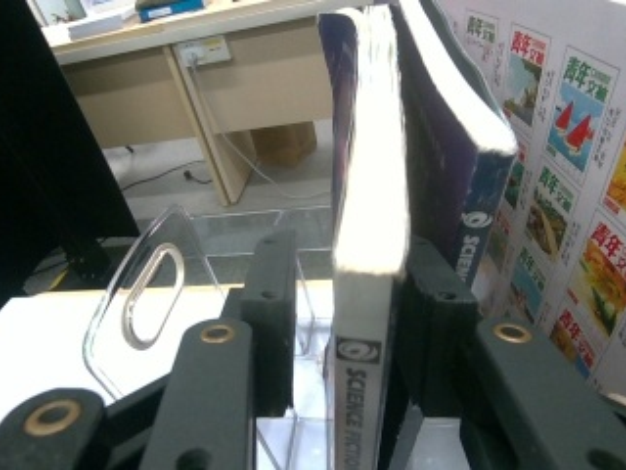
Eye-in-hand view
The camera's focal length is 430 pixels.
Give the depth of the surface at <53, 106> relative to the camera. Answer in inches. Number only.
46.8
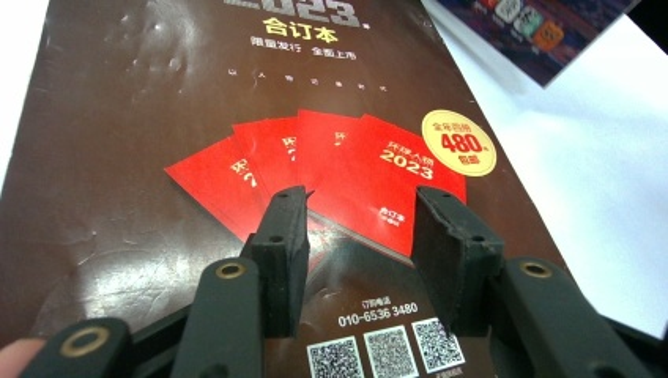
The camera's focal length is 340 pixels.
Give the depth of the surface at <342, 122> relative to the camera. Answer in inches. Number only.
6.2
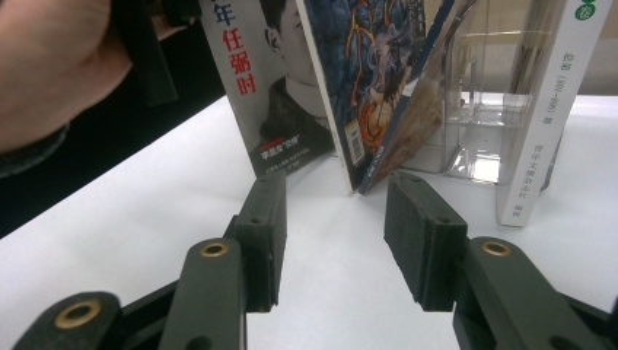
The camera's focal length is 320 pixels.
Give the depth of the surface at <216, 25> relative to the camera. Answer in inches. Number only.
10.1
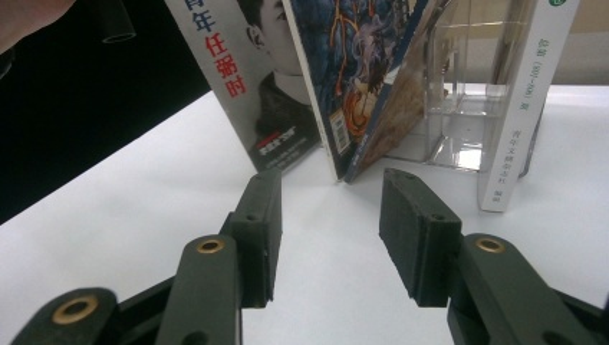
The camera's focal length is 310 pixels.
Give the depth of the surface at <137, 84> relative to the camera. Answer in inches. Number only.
50.3
